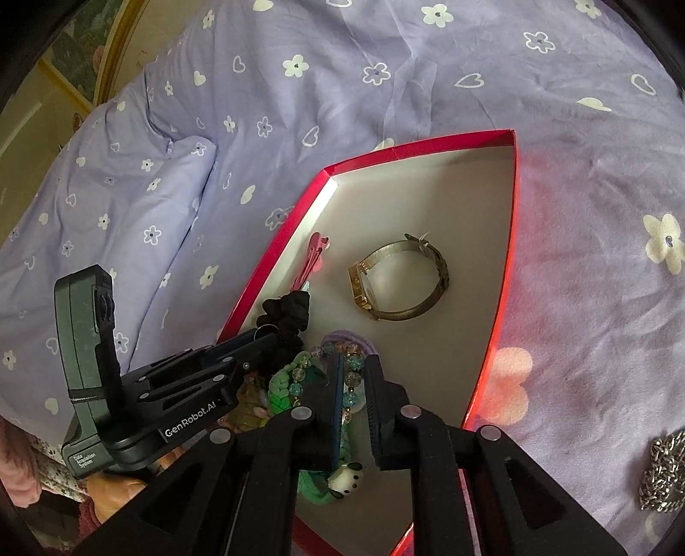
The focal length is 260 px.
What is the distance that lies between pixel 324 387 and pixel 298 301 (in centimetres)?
10.4

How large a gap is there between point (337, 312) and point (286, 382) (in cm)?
6.4

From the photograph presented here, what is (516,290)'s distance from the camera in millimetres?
118

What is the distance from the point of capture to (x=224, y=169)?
1.643ft

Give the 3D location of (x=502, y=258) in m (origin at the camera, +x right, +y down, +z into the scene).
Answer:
(0.086, -0.019, 0.129)

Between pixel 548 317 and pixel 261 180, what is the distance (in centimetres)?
42.5

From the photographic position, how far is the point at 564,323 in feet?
0.311

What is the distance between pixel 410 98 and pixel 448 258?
0.795ft

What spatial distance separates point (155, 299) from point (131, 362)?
0.153 meters

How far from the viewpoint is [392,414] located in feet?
0.269

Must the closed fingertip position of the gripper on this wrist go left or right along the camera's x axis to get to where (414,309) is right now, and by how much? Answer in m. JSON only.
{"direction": "right", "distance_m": 0.036}

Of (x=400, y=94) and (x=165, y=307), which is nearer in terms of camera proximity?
(x=400, y=94)

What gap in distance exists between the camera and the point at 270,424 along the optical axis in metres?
0.073

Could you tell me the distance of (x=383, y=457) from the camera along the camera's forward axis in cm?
6.6

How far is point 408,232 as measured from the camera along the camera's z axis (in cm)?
18.5

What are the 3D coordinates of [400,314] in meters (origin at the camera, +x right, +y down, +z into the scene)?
(0.030, 0.012, 0.149)

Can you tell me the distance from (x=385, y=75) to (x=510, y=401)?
396 mm

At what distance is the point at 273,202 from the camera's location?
0.334 meters

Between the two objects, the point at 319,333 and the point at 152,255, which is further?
the point at 152,255

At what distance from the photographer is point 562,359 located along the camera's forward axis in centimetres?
8.8

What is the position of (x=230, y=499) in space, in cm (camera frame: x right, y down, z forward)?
(-3.3, 5.8, 5.2)

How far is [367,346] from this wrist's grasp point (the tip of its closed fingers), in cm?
2.1

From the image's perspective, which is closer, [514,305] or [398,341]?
[514,305]

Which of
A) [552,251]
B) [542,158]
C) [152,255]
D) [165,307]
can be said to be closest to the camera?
[552,251]

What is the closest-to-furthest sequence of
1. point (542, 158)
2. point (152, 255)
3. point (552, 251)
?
point (552, 251)
point (542, 158)
point (152, 255)

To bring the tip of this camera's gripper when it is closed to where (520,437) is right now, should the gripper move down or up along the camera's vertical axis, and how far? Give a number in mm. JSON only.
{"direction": "down", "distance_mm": 26}

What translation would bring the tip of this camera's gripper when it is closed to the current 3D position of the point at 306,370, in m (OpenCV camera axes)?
(-0.026, 0.009, 0.021)
